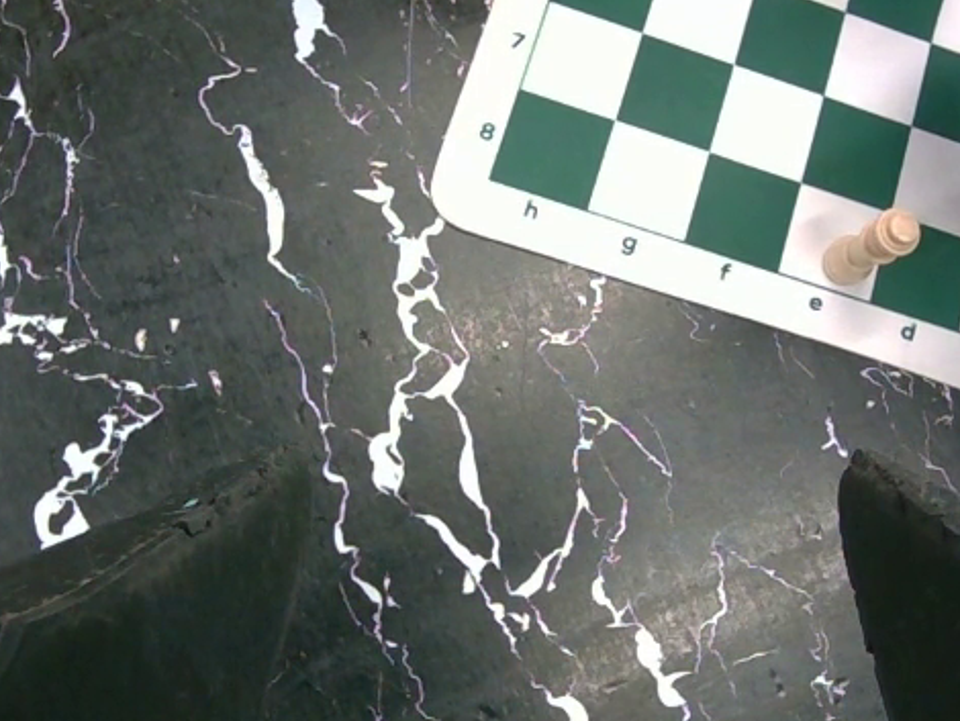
Along the direction of approach, how far does the board at pixel <779, 54> lie ahead of the tips, in m?
Approx. 0.225 m
Current distance from fingertips to the small round-headed tan pawn at pixel <887, 239>, in m?
Approx. 0.180 m
distance left right from fingers to the board at pixel <779, 54>, in m?
Right 0.076 m
